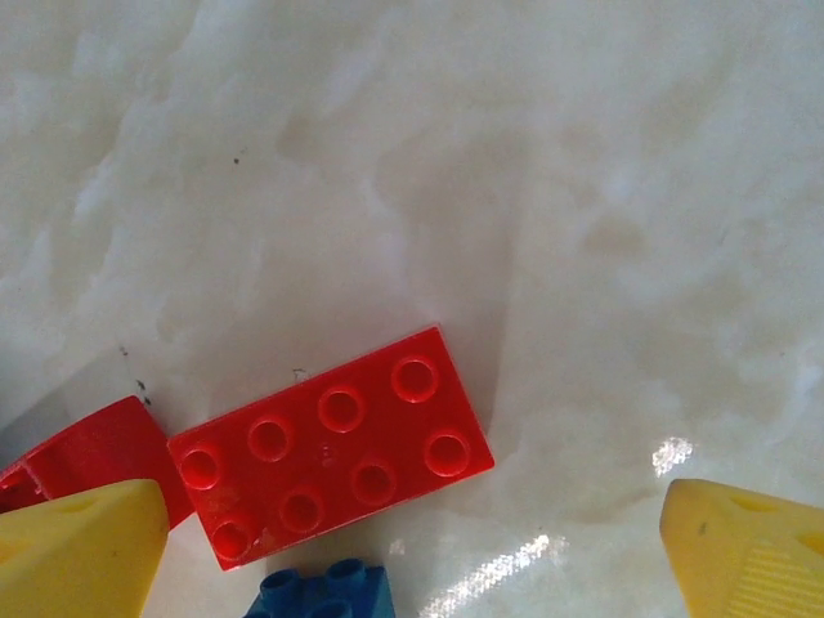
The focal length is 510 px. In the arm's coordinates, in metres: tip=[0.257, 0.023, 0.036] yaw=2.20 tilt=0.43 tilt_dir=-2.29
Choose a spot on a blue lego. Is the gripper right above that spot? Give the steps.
Blue lego: at (353, 591)
Going straight down, the gripper lands at: (419, 488)
Offset right in the image ≈ -0.016 m
Offset up in the image ≈ -0.029 m
Image right, in the arm's axes = (cos(yaw), sin(yaw)) = (cos(2.20), sin(2.20)) = (-0.589, 0.808)
Image up, in the arm's axes = (-sin(yaw), cos(yaw)) = (-0.808, -0.589)
Move = offset right · image right + offset up · image up = -0.016 · (-0.589, 0.808) + (-0.029) · (-0.808, -0.589) = (0.033, 0.004) m
New position = tip + move = (0.257, 0.023) + (0.033, 0.004) = (0.290, 0.027) m
Length of the move = √(0.033² + 0.004²) = 0.033 m
Lined up (within 0.02 m)? 0.033 ≥ 0.02, so no
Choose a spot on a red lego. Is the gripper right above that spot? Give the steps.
Red lego: at (379, 431)
Going straight down, the gripper lands at: (419, 488)
Offset right in the image ≈ -0.008 m
Offset up in the image ≈ 0.011 m
Image right, in the arm's axes = (cos(yaw), sin(yaw)) = (cos(2.20), sin(2.20)) = (-0.589, 0.808)
Image up, in the arm's axes = (-sin(yaw), cos(yaw)) = (-0.808, -0.589)
Move = offset right · image right + offset up · image up = -0.008 · (-0.589, 0.808) + 0.011 · (-0.808, -0.589) = (-0.004, -0.013) m
New position = tip + move = (0.257, 0.023) + (-0.004, -0.013) = (0.253, 0.010) m
Length of the move = √((-0.004)² + (-0.013)²) = 0.014 m
Lined up (within 0.02 m)? 0.014 < 0.02, so yes
